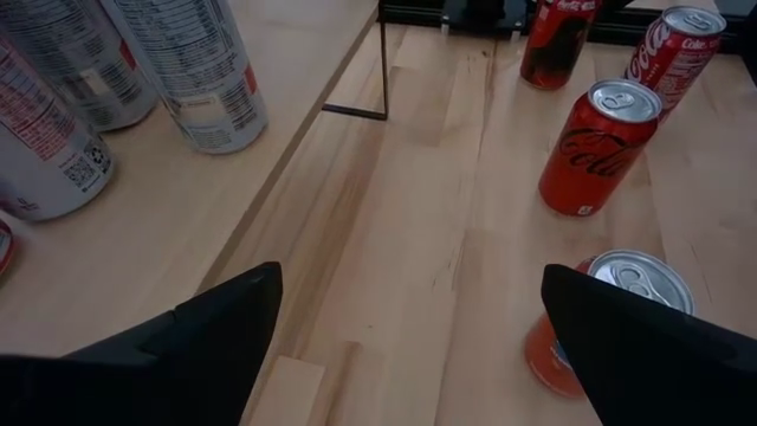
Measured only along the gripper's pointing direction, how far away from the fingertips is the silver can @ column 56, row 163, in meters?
0.104 m
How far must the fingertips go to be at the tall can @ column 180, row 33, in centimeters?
17.0 cm
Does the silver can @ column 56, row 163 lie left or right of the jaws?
left
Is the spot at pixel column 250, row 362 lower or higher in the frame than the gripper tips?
lower
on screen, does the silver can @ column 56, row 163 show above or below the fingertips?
above
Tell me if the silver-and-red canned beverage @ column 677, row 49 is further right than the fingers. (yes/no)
yes
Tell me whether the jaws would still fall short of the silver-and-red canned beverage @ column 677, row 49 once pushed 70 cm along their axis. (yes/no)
no
